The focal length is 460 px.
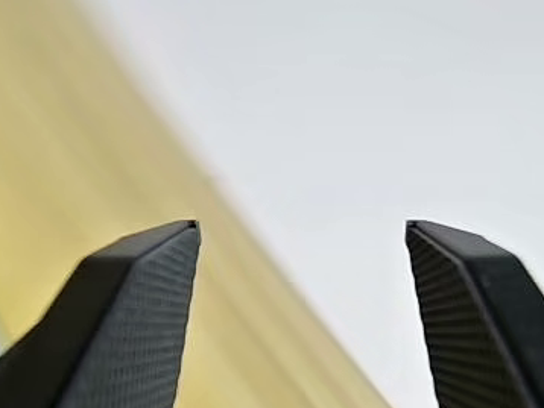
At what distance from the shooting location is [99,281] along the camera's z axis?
0.228ft

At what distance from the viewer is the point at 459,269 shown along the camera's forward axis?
70 millimetres

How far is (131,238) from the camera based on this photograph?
0.085 m

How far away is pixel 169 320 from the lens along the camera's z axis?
3.48 inches

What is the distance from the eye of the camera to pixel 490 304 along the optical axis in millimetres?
63

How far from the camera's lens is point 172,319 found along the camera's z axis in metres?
0.089
